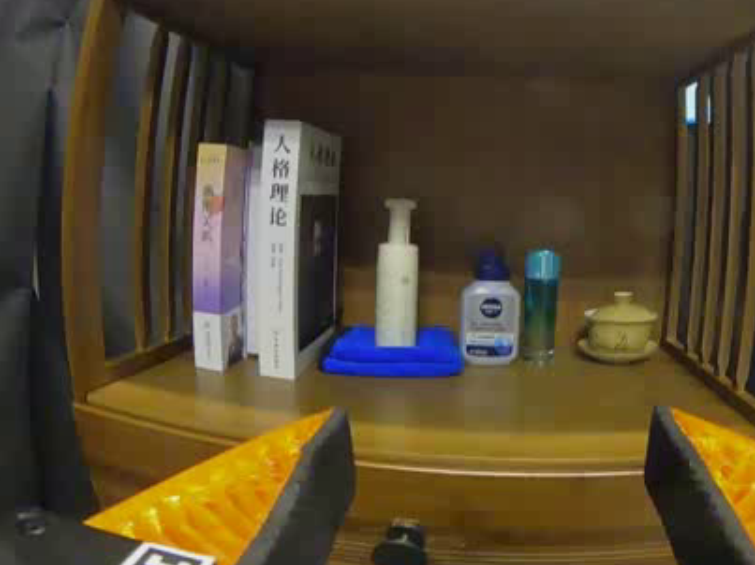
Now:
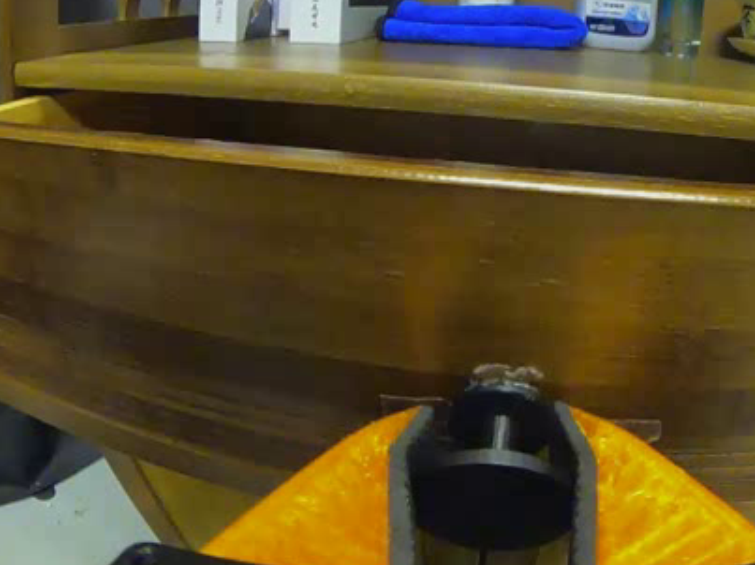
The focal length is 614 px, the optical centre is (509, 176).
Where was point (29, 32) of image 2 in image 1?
[87, 366]
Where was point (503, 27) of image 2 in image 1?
[405, 363]
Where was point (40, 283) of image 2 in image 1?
hidden
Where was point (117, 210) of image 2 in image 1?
hidden
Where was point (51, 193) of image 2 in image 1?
hidden
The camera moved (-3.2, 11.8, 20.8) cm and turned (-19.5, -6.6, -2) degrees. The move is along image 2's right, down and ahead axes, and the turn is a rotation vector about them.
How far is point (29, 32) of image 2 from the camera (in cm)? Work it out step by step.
In image 1: (87, 366)
Lens distortion: too large to triangulate
Depth ~ 24.6 cm
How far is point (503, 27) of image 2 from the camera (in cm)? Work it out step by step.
In image 1: (405, 363)
Lens distortion: too large to triangulate
Depth ~ 39.9 cm
